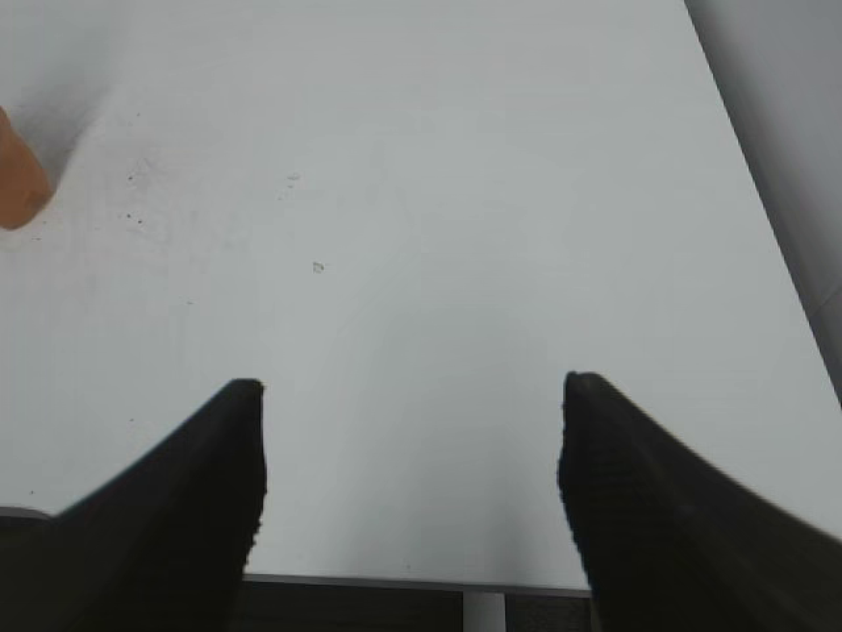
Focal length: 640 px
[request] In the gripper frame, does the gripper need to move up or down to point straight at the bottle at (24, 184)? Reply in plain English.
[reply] In gripper coordinates, the vertical direction toward the bottle at (24, 184) is down.
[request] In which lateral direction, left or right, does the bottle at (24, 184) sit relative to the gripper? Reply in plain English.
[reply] To reach the bottle at (24, 184), the hand has to go left.
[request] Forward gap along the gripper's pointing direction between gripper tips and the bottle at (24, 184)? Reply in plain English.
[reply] Along the tool axis, the bottle at (24, 184) sits beyond the tool tip by 31 cm.
